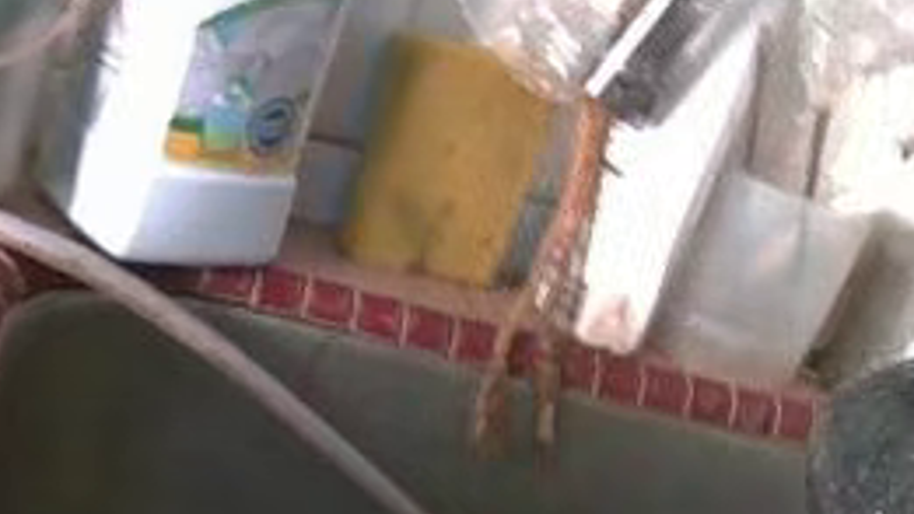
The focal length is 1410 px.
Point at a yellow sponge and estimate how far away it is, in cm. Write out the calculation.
Position in the image: (460, 134)
Edges: (421, 271), (480, 48)
Size in the image = √((480 − 421)² + (271 − 48)²) = 231 px
True size ≈ 9.0 cm
Distance = focal length × true size / size in the image = 1410 × 9.0 / 231 = 54.9 cm
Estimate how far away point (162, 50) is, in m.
0.463
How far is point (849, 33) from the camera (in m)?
0.416
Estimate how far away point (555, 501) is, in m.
0.549
